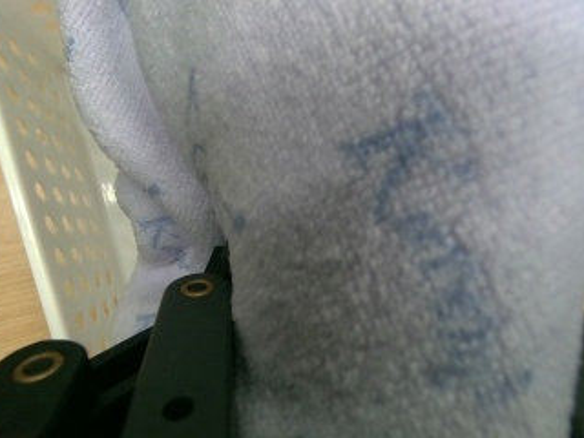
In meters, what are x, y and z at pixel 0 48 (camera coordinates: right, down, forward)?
(-0.130, -0.076, 0.178)

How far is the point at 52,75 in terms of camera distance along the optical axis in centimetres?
22.3

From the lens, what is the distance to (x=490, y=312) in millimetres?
49

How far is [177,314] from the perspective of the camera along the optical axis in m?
0.07

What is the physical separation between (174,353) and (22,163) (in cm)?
15.2

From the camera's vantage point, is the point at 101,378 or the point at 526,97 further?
the point at 101,378

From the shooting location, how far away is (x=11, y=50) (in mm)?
189

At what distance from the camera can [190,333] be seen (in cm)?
6.9

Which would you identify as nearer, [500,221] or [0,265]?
[500,221]

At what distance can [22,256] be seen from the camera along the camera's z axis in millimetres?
241

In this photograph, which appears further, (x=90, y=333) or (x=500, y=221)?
(x=90, y=333)

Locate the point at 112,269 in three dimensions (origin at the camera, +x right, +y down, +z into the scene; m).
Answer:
(-0.104, 0.029, 0.231)

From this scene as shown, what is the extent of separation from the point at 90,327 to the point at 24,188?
0.226 feet

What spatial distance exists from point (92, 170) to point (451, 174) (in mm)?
240

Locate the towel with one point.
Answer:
(387, 210)

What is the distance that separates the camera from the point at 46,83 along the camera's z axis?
0.21 m

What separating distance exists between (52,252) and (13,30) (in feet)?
0.36

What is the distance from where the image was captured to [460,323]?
0.163 feet

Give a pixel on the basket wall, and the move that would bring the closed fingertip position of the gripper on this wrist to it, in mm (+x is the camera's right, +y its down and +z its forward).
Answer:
(33, 165), offset (-130, -32, 68)
